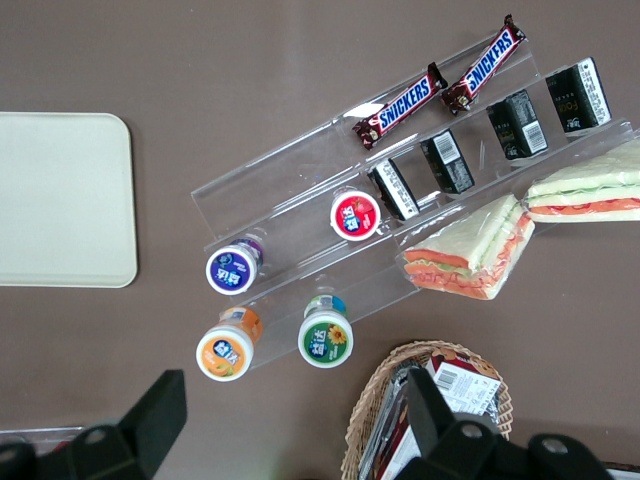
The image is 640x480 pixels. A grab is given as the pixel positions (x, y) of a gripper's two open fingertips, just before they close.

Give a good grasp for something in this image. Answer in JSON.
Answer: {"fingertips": [[327, 232], [379, 193]]}

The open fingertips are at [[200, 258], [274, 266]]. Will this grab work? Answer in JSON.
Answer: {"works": true}

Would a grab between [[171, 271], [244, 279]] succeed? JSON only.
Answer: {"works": false, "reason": "finger_hits_object"}

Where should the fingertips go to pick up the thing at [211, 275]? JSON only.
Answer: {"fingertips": [[215, 242], [258, 288]]}

